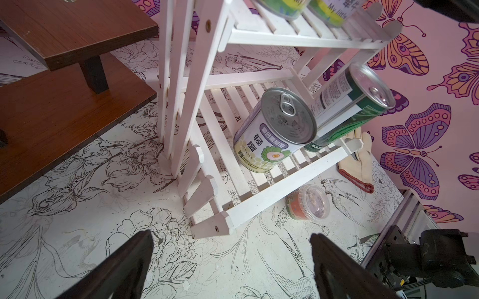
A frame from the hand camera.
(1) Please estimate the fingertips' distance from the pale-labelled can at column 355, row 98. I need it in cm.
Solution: 21.9 cm.
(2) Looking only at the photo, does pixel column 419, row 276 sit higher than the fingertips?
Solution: No.
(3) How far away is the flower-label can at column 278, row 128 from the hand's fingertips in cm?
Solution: 11.6 cm.
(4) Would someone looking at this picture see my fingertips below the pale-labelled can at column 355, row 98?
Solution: Yes.
